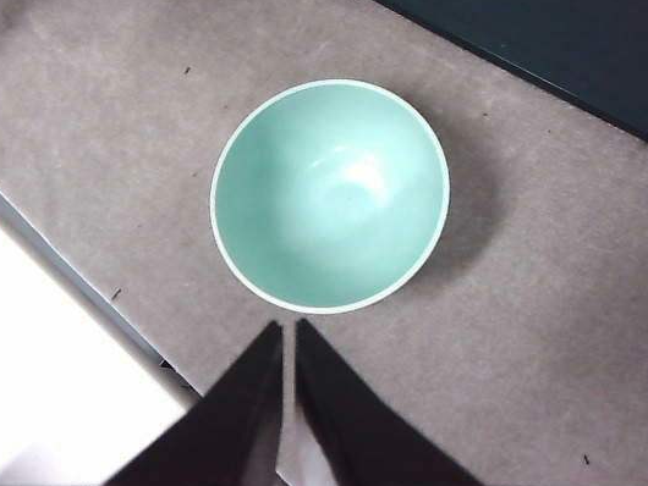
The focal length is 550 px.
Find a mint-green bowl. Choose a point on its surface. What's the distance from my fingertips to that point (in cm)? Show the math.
Where the fingertips would meet: pixel (290, 338), depth: about 12.3 cm
Mint-green bowl: pixel (331, 183), depth: about 33.2 cm
Ahead = object depth - fingertip depth = 33.2 - 12.3 = 20.9 cm
Right of the fingertips: about 2.7 cm
Down from the fingertips: about -4.3 cm
Distance = sqrt(ahead^2 + right^2 + down^2) = sqrt(20.9^2 + 2.7^2 + (-4.3)^2) = 21.5 cm
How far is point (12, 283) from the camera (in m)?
0.38
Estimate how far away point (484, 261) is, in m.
0.30
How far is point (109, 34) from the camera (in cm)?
41.6
